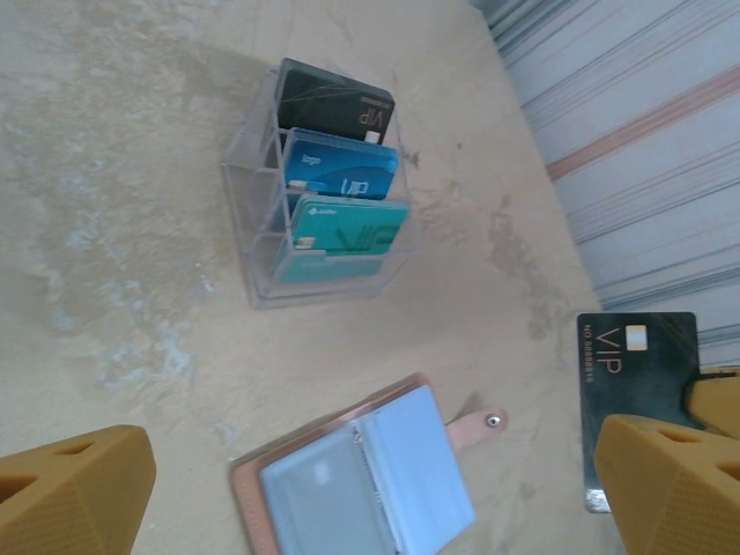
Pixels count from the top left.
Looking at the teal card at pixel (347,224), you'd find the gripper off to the right in this shot.
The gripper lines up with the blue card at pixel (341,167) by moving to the left.
